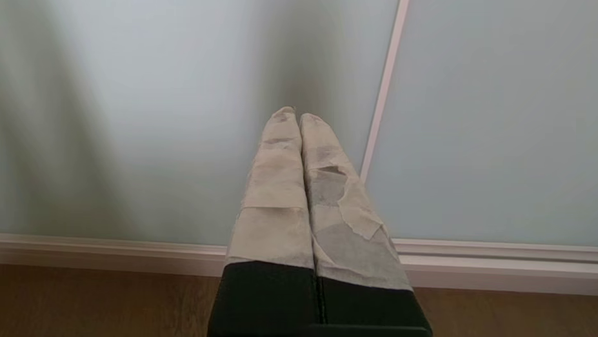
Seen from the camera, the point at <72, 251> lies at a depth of 83 cm.
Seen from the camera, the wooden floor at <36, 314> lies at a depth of 79 cm.
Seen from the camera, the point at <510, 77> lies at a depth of 59 cm.
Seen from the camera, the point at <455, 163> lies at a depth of 70 cm.
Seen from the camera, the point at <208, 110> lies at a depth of 62 cm.
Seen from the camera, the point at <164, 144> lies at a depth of 67 cm.
